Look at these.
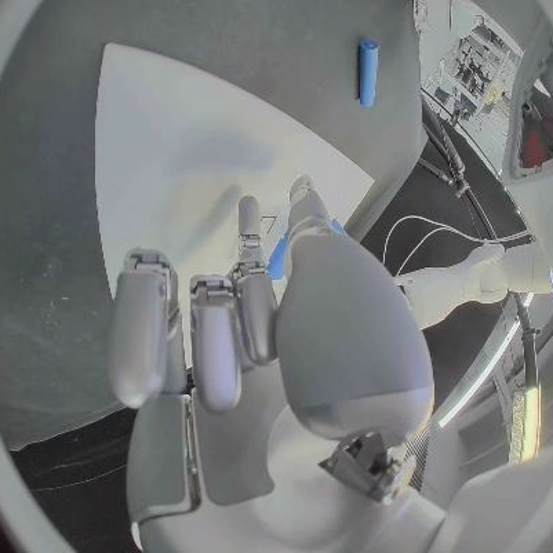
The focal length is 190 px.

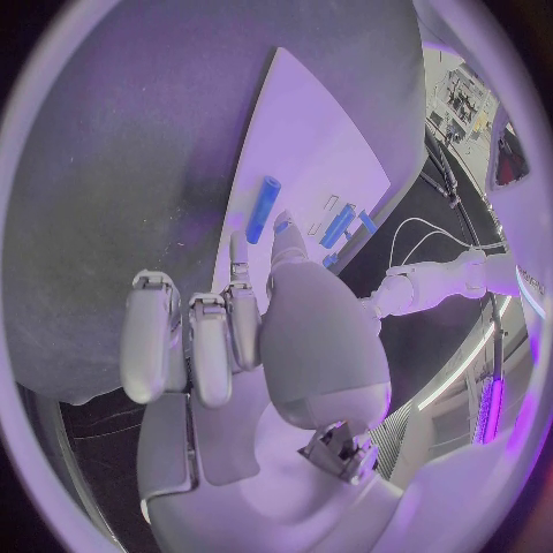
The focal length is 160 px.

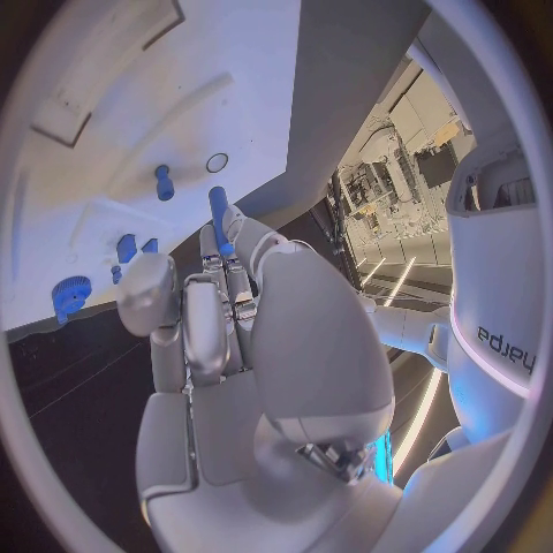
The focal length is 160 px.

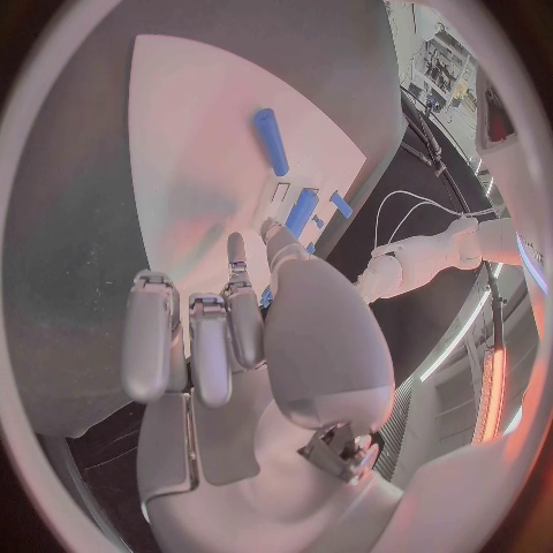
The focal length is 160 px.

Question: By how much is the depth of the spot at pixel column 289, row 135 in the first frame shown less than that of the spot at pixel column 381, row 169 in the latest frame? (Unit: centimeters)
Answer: 31.9 centimetres.

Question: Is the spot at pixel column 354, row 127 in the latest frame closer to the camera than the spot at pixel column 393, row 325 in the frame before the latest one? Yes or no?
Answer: Yes.

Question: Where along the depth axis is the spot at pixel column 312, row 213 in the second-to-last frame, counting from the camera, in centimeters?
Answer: 64.6 centimetres.

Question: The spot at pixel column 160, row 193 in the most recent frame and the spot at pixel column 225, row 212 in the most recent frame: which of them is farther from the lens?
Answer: The spot at pixel column 225, row 212 in the most recent frame.

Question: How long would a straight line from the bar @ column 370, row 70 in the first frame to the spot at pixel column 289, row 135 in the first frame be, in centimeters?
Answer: 8.6 centimetres.

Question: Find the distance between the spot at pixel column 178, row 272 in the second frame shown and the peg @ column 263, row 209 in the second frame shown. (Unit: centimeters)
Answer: 9.5 centimetres.

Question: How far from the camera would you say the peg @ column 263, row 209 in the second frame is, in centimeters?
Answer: 12.0 centimetres.

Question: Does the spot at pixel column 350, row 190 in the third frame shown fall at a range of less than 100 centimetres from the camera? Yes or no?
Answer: No.

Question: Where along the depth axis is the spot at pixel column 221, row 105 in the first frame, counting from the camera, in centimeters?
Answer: 8.0 centimetres.

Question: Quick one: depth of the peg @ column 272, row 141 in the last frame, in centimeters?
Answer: 9.7 centimetres.

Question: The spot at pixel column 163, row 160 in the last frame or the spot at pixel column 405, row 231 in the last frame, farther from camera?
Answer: The spot at pixel column 405, row 231 in the last frame.

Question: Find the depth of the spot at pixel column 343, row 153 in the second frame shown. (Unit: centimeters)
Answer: 14.1 centimetres.

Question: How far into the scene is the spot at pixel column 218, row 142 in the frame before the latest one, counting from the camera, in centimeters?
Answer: 11.2 centimetres.

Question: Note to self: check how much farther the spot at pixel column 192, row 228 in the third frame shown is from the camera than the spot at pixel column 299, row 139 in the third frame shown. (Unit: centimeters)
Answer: 4.5 centimetres.

